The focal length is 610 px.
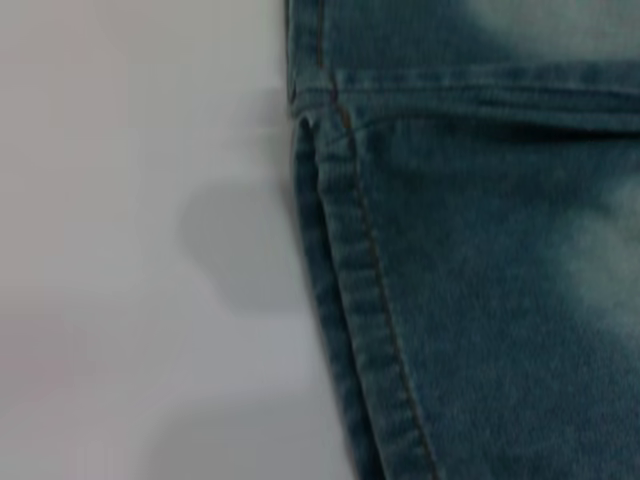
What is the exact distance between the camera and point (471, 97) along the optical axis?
0.240 meters

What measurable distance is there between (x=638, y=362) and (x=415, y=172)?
11.1cm

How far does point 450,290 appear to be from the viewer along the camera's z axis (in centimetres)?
23.9

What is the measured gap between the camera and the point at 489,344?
0.232m

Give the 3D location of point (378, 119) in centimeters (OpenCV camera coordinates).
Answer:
(2.6, -4.9, 24.3)

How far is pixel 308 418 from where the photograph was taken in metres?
0.222

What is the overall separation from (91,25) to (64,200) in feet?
0.282

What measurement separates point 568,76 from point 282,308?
145mm

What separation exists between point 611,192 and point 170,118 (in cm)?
18.5

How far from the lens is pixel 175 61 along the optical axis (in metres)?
0.271

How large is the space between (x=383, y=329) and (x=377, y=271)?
0.023m

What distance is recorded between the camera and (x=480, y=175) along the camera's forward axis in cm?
24.8

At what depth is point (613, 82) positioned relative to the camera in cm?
24.3

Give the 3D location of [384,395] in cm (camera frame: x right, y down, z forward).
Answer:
(2.6, 5.6, 22.3)

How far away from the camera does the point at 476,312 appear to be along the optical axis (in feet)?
0.775

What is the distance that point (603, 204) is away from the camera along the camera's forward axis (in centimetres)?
24.8

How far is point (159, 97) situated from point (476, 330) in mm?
164

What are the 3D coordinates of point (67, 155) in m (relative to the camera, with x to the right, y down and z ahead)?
(-0.101, -0.036, 0.253)
